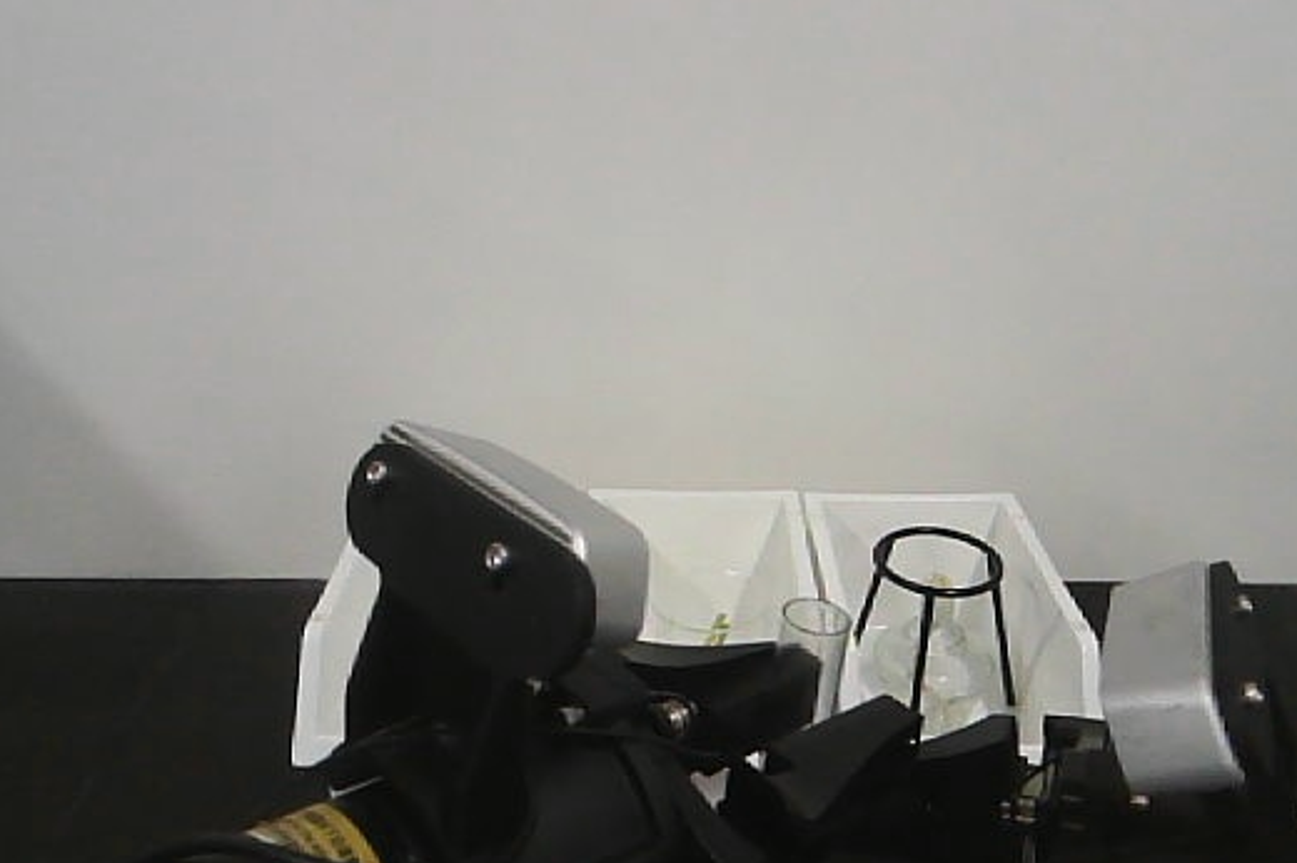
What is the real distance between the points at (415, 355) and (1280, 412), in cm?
66.0
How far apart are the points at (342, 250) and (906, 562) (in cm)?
46.7
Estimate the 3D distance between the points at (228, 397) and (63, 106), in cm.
23.2
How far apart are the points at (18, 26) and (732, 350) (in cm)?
53.6
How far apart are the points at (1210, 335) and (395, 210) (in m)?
0.608
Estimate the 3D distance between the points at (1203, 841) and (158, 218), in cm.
82.1
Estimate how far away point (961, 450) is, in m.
0.945
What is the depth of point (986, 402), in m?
0.931
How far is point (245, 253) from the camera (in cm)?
89.1
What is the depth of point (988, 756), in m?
0.352
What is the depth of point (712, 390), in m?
0.930
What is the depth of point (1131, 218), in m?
0.881
